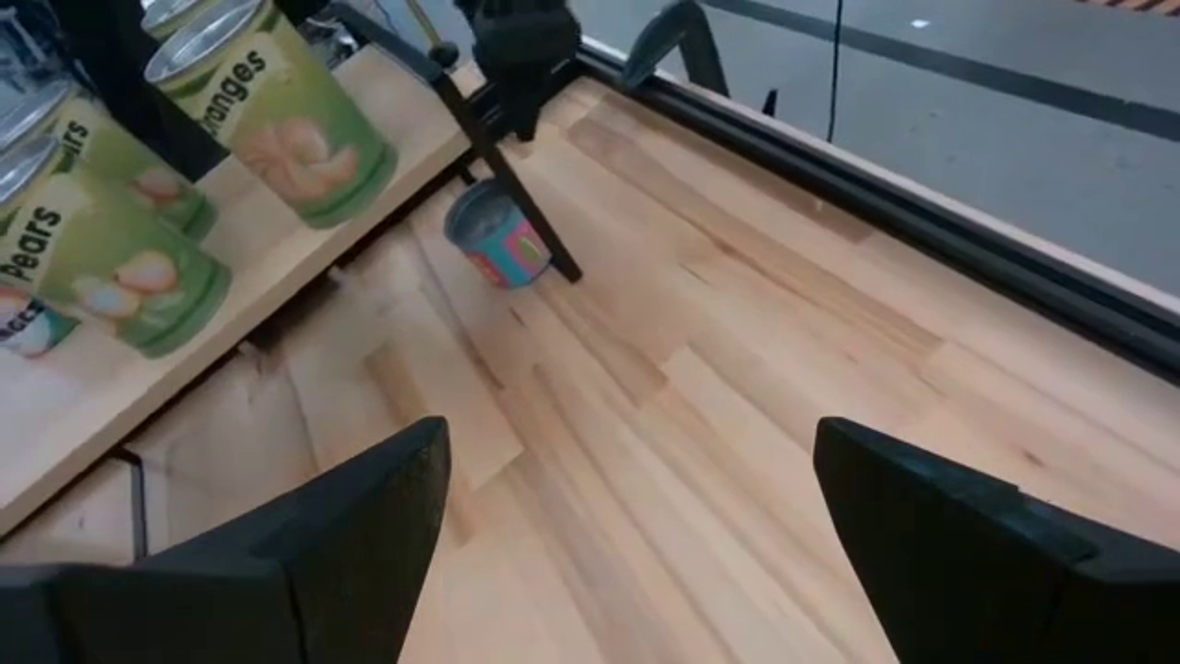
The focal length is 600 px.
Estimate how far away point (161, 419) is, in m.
0.57
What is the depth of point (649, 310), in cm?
40.0
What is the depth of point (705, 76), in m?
0.55
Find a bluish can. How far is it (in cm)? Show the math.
Pixel: (489, 231)
Opposite edges: (459, 197), (537, 275)
Size in pixels = sqrt((537 - 459)^2 + (275 - 197)^2) = 110 px
Real size ≈ 8.1 cm
Distance from the camera = focal length * real size / size in pixels = 600 * 8.1 / 110 = 44.2 cm
